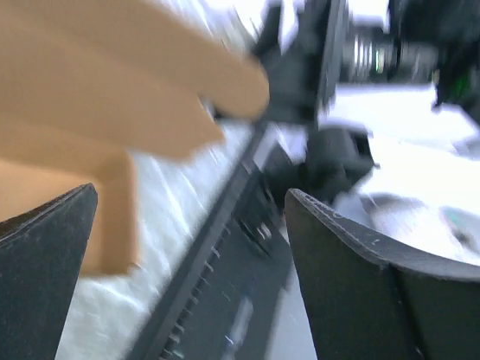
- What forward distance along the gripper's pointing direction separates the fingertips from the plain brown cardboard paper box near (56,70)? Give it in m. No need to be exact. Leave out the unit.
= 0.08
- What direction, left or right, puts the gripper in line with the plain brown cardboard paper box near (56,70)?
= left
